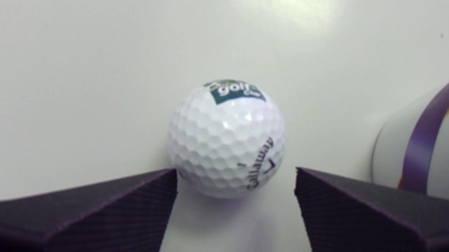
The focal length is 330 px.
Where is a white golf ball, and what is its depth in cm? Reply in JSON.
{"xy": [227, 130], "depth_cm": 11.4}
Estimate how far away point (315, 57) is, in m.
0.155
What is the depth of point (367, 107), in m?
0.152
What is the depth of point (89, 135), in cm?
13.7
